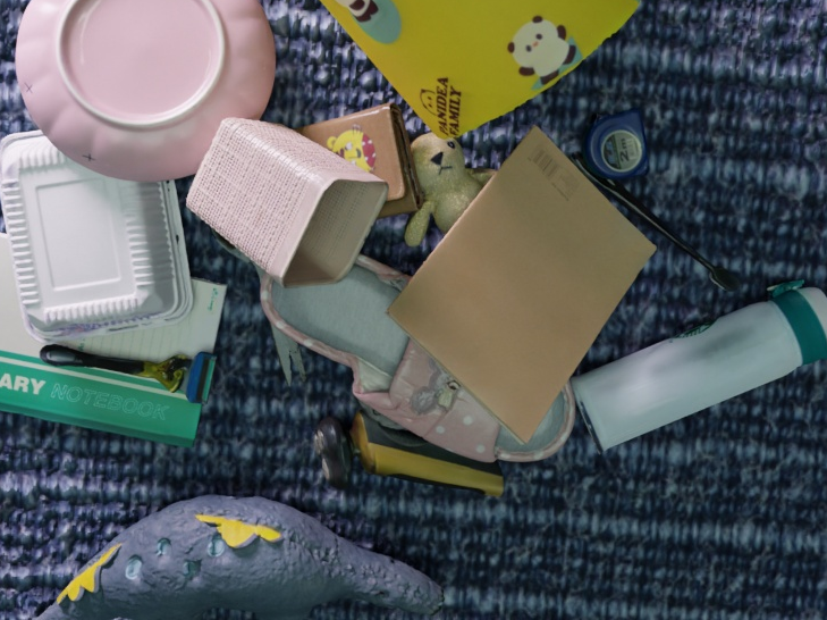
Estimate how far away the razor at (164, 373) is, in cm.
85.7
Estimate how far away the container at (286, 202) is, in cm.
77.7
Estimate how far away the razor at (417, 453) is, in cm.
87.9
